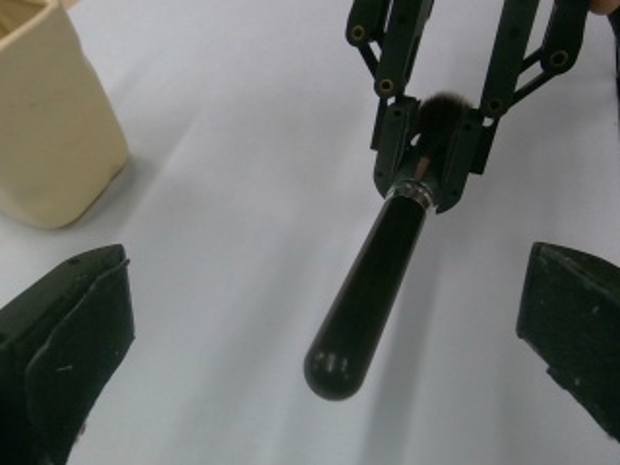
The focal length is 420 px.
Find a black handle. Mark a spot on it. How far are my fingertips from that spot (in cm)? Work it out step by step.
Where the fingertips would meet: pixel (317, 260), depth ≈ 11.4 cm
Black handle: pixel (341, 351), depth ≈ 11.0 cm
Ahead = object depth − fingertip depth = 11.0 − 11.4 = -0.4 cm
Right of the fingertips ≈ 0.6 cm
Down from the fingertips ≈ 2.4 cm
Straight-line distance = √(ahead² + right² + down²) = √((-0.4)² + 0.6² + 2.4²) = 2.5 cm
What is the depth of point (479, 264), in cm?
23.0
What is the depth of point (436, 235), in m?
0.243
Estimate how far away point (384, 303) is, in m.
0.125
